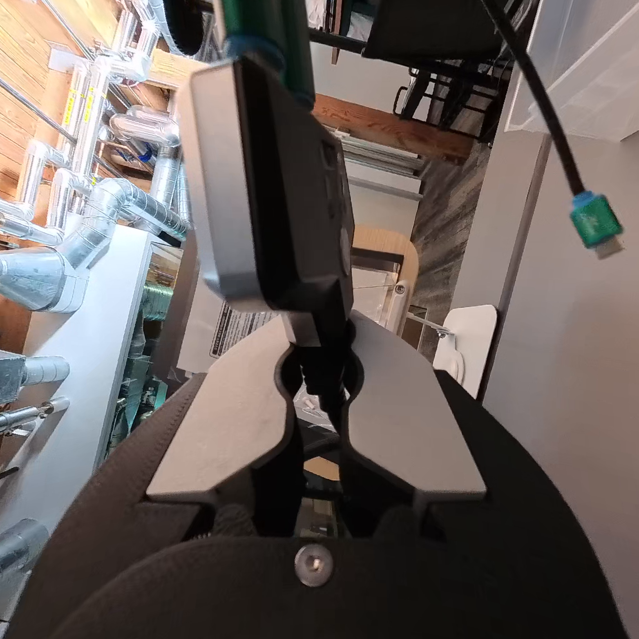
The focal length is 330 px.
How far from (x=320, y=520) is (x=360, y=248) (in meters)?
4.14

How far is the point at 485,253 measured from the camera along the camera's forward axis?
0.51m

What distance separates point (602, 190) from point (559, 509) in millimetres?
376

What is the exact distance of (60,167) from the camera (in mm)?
2542

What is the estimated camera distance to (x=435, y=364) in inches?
22.22

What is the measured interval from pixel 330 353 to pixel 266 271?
2.08 inches

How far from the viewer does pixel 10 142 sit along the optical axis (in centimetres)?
257.1

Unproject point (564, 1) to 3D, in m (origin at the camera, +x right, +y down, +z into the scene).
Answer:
(0.225, -0.290, 0.313)

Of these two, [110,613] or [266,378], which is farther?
[266,378]

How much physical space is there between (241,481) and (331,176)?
0.07m

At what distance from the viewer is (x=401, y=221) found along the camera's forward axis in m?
4.21

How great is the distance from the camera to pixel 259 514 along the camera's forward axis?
0.226ft

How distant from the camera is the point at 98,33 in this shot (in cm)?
247.8

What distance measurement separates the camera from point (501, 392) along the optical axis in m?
0.38

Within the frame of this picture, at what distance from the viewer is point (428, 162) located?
13.880 feet

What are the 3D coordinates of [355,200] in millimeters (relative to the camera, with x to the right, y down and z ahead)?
(459, -1484, 4202)

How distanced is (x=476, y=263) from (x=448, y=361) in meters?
0.17

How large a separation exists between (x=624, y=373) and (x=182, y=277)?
0.59 metres

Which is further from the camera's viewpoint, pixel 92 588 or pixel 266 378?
pixel 266 378

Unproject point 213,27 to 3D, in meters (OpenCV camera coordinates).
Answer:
(-0.993, -2.735, 3.262)
